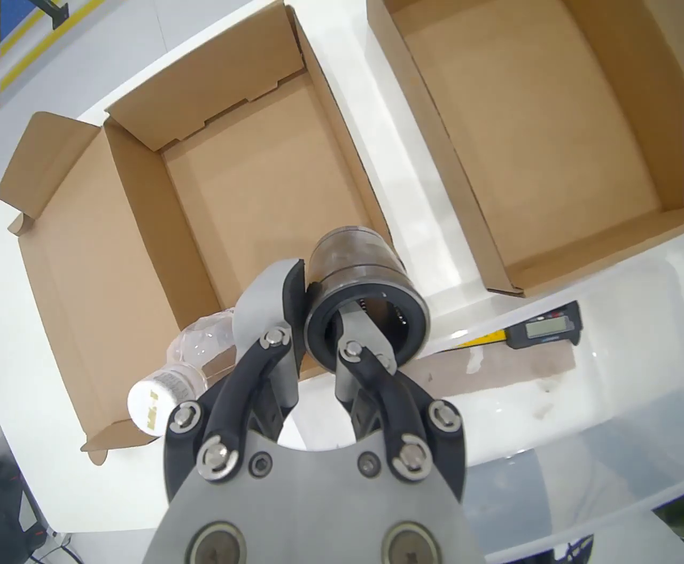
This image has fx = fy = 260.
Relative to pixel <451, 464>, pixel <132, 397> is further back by 0.058 m.
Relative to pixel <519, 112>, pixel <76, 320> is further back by 0.076 m.
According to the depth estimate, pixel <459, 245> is 0.264 m from the camera.
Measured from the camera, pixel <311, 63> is 0.227 m away.
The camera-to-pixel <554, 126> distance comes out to 0.240 m.
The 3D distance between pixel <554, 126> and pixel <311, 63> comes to 0.249 m.
